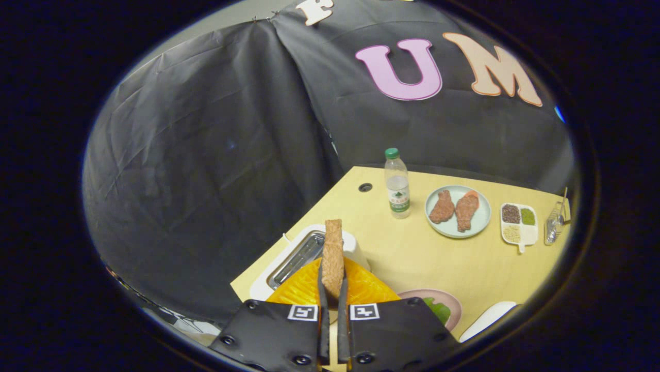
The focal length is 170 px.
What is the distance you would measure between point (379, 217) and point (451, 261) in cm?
25.6

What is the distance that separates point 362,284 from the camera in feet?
0.312

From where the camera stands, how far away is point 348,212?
0.548m

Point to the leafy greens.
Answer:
(439, 309)

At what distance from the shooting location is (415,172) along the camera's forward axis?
0.596m

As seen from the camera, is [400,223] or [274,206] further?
[274,206]

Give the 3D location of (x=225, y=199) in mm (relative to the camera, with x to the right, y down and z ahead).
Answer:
(-421, 29, 554)

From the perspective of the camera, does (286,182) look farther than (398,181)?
Yes

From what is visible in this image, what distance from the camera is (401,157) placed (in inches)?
25.08

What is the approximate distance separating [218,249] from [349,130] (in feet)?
2.625

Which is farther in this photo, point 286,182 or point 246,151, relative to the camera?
point 286,182

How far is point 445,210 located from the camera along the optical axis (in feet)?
1.250

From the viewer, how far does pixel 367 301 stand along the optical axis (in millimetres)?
76

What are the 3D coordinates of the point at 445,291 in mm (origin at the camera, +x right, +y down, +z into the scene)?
(208, 213, 211)

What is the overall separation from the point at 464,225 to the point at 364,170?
507mm

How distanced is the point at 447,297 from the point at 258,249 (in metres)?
0.727

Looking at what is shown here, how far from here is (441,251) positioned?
316 millimetres

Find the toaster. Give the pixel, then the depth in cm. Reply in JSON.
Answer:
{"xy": [296, 256], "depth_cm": 27.0}

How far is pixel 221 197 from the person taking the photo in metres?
0.545
